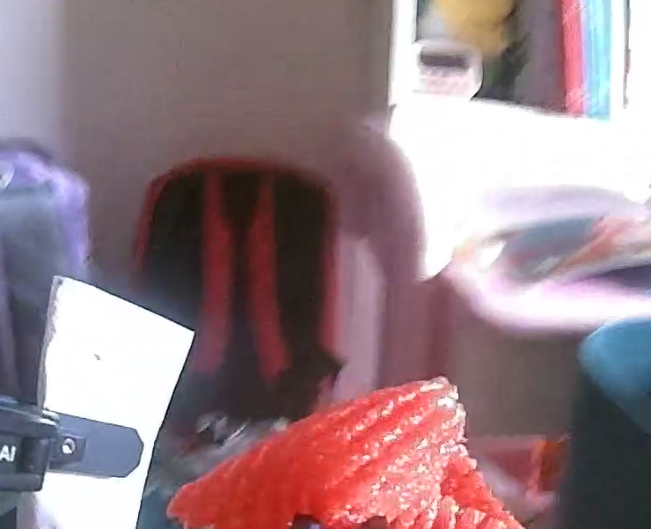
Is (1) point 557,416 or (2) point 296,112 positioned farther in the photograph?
(2) point 296,112

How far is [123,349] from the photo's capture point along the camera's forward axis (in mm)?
222

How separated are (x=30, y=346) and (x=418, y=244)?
551 mm

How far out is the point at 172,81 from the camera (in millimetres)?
853

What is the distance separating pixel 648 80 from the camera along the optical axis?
0.68 m

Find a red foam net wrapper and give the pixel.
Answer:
[357,475]

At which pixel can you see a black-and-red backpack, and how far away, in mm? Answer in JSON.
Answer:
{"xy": [234, 273], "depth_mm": 845}

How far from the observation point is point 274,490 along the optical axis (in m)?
0.13

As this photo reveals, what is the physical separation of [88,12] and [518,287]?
71.9 centimetres

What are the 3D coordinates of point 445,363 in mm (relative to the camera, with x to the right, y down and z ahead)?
(77, 63, 410)

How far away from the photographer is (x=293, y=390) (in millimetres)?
860

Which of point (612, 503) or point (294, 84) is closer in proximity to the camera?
point (612, 503)

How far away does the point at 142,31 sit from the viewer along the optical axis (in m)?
0.83

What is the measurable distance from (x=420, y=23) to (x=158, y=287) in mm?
469

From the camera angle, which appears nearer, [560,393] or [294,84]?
[560,393]

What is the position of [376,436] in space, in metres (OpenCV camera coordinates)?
(0.011, 0.039, 0.145)

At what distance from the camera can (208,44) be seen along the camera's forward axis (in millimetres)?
844

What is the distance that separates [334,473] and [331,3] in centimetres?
81.0

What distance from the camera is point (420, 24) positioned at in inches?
27.80
